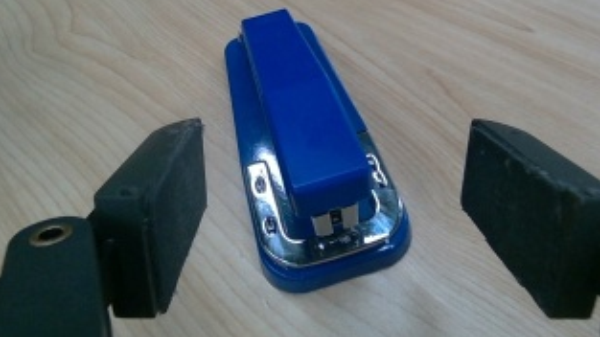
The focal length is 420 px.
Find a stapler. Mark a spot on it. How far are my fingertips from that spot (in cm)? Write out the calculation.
Where the fingertips would meet: at (335, 150), depth ≈ 11.2 cm
Stapler: at (326, 207), depth ≈ 11.6 cm
Forward = object depth - fingertip depth = 11.6 - 11.2 = 0.4 cm
Right of the fingertips ≈ -0.2 cm
Down from the fingertips ≈ 1.6 cm
Distance = sqrt(forward^2 + right^2 + down^2) = sqrt(0.4^2 + (-0.2)^2 + 1.6^2) = 1.7 cm
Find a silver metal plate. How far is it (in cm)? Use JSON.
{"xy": [298, 253], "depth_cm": 14.6}
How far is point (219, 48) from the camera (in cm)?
23.5
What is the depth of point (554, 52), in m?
0.206
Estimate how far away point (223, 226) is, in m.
0.170
